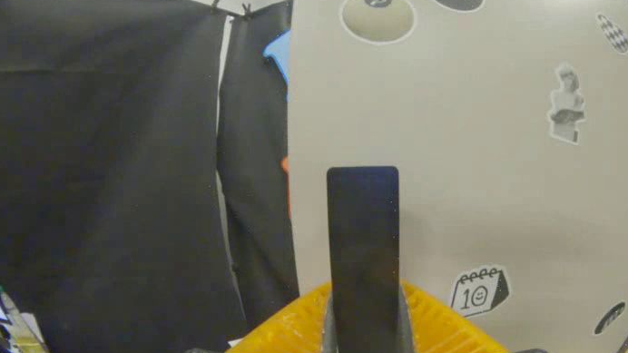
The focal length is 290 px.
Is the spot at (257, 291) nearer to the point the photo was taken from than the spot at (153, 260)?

no

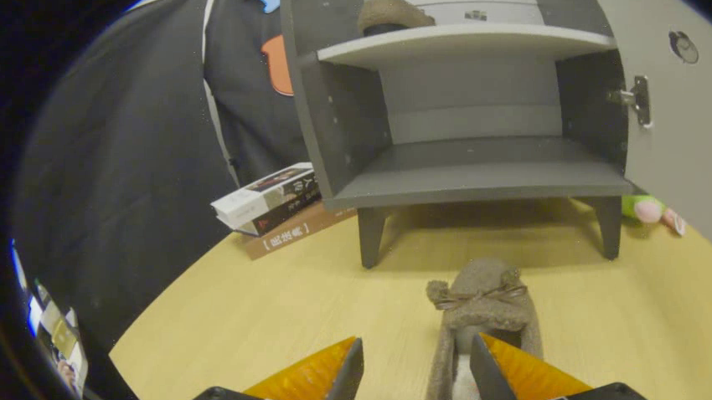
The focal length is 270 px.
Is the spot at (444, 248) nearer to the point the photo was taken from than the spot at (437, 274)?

no

